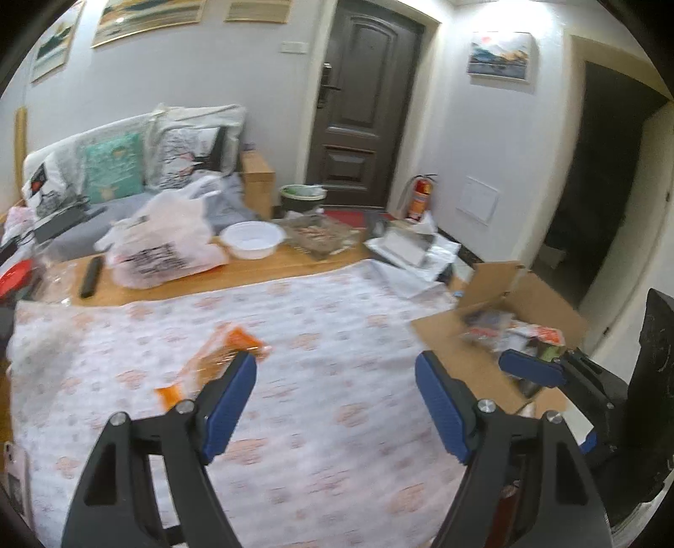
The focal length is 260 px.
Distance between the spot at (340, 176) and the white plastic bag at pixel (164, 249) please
199.0 cm.

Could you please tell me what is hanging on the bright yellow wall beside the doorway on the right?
The wall is white, not yellow; a painting hangs there.

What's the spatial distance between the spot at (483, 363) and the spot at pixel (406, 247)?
33.9 cm.

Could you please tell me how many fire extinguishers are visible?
Just one

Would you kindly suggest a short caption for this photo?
Robot grippers over a cluttered living room table

